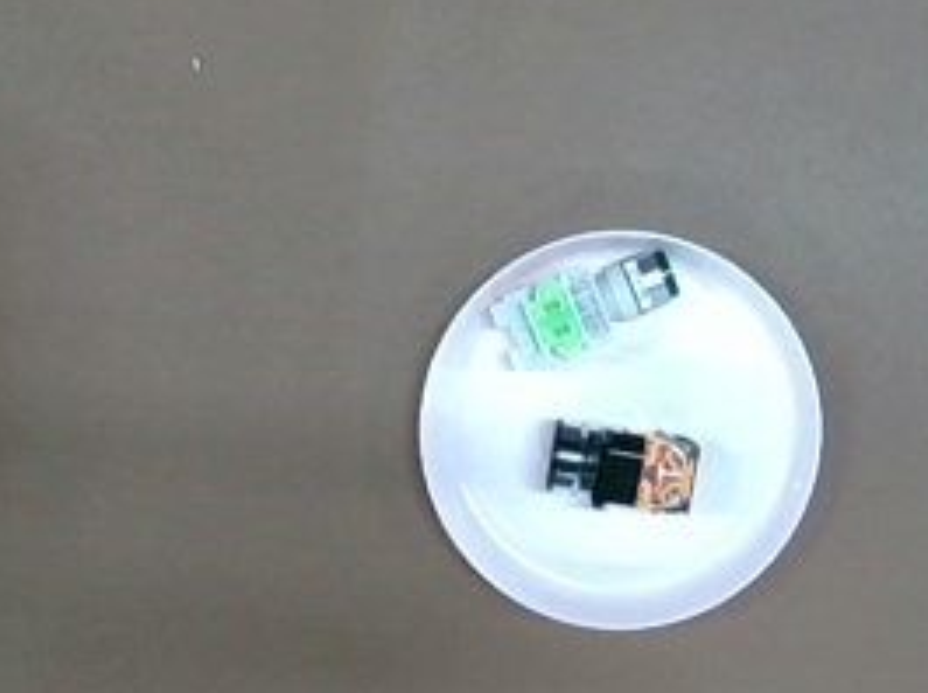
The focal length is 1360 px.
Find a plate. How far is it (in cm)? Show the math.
Position in the image: (758, 516)
Edges: (418, 430), (821, 430)
Span in pixels = 821 - 418 = 403 px
Actual span ≈ 18.6 cm
Distance from the camera = focal length * actual span / span in pixels = 1360 * 18.6 / 403 = 62.8 cm
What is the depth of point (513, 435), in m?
0.639
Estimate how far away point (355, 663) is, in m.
0.657
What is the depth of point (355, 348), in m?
0.641
